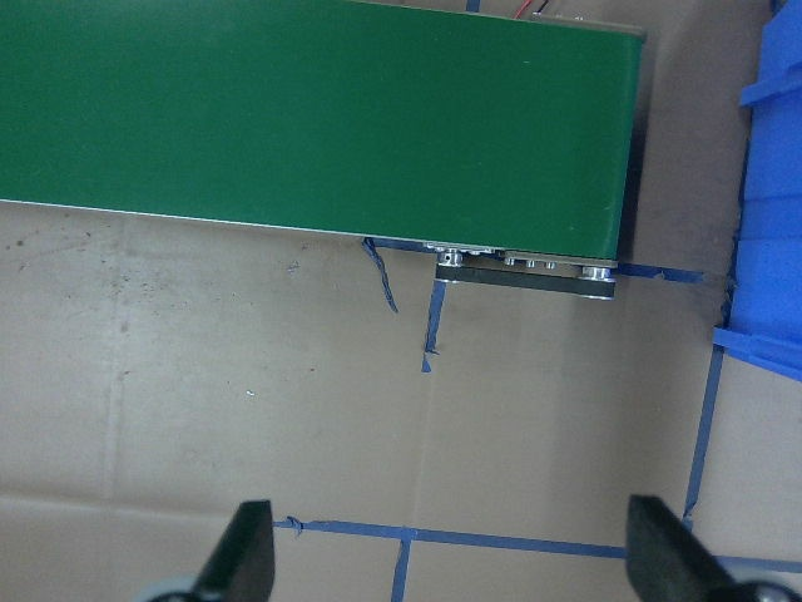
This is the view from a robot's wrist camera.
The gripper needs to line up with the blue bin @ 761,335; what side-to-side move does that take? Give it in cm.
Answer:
right: 25.1
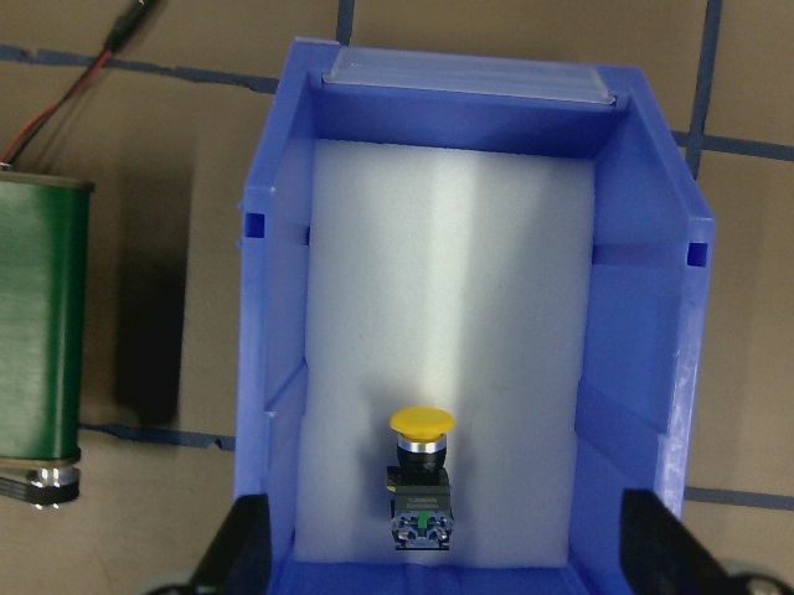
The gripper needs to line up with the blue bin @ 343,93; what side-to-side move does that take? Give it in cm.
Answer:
left: 4.3
